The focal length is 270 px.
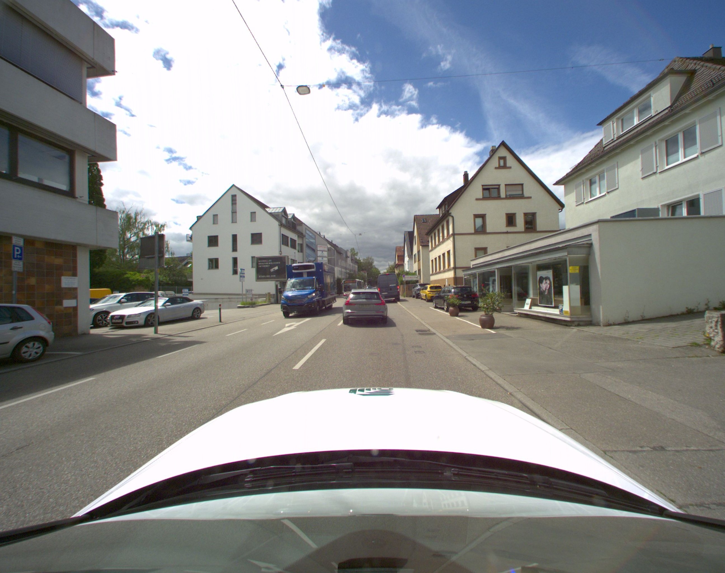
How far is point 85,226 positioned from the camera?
399 inches

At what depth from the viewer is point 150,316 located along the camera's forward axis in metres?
12.9

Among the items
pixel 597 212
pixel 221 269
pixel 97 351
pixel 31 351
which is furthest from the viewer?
pixel 221 269

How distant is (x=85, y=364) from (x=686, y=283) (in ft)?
52.0

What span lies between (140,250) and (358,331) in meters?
9.70

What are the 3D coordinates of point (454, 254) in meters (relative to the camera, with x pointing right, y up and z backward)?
(7.46, 2.55, -23.30)

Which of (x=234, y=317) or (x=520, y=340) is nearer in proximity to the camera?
(x=520, y=340)

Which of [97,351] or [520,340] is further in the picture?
[97,351]

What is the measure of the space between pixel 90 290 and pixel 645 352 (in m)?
17.4

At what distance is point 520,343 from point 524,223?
20130 millimetres

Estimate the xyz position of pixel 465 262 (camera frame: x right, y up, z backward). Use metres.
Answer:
(8.40, 1.87, -23.27)

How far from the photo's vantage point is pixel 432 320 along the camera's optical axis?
38.6ft

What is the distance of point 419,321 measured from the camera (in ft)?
39.7

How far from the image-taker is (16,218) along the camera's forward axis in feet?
27.3

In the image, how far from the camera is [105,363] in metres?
6.17

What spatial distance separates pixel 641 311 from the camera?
7.91m

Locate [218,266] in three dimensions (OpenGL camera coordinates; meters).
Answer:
(-24.08, 2.92, -43.79)

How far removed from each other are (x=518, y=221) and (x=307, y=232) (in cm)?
3904

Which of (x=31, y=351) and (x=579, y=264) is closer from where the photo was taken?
(x=31, y=351)

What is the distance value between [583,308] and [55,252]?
18.0 m

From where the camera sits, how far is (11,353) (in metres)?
6.15

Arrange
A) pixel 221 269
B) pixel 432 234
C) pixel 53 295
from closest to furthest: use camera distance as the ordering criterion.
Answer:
pixel 53 295 → pixel 432 234 → pixel 221 269

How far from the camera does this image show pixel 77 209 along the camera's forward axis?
9.96 metres
